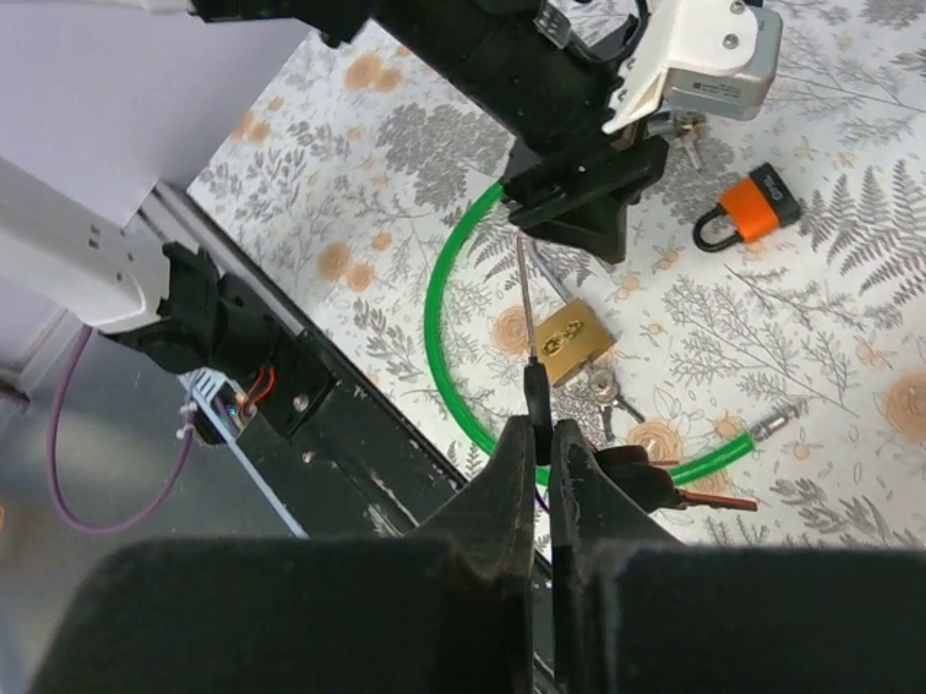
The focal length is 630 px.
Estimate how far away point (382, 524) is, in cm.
49.8
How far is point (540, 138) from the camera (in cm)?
30.6
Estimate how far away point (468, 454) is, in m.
0.490
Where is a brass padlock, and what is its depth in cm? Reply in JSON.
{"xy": [572, 333], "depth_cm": 46.9}
